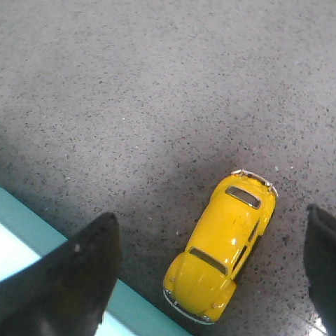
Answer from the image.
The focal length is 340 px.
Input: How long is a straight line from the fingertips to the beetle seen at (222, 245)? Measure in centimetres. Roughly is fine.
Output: 12
